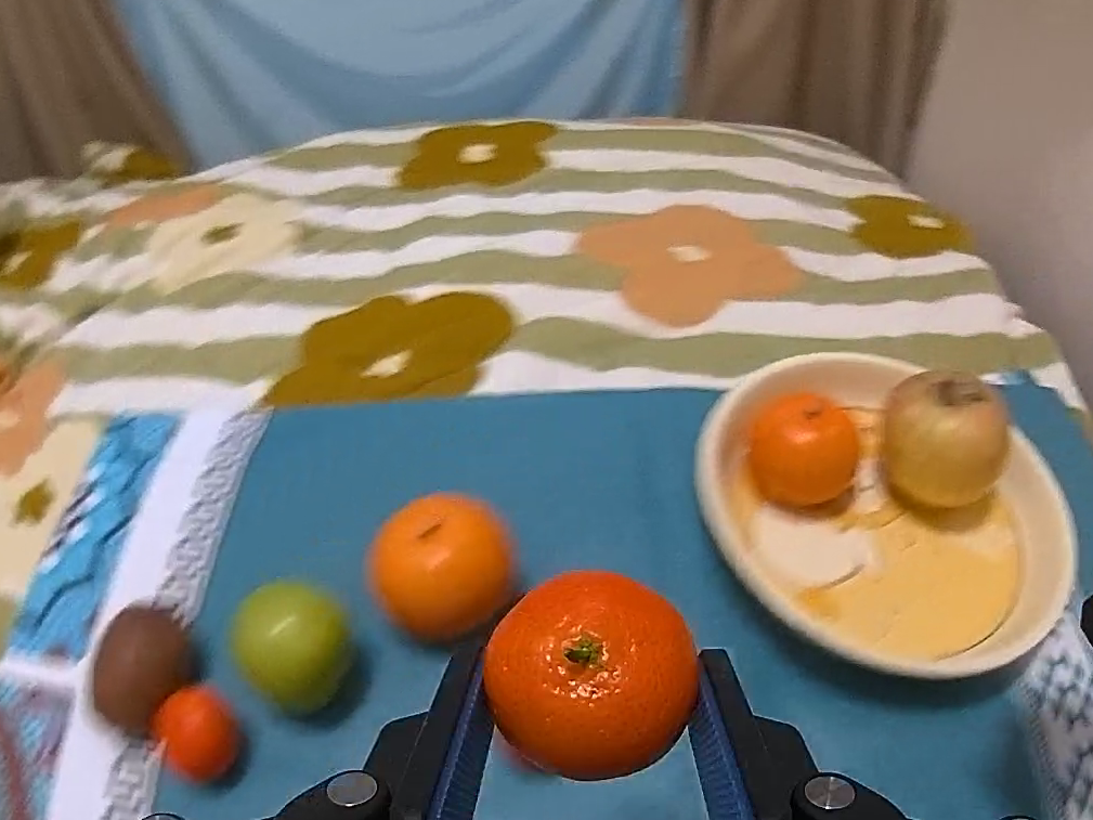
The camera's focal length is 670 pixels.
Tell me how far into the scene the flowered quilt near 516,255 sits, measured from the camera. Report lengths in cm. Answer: 80.7 centimetres.
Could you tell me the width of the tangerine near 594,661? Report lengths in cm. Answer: 3.4 centimetres.
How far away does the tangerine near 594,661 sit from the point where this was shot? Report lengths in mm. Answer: 99 millimetres.
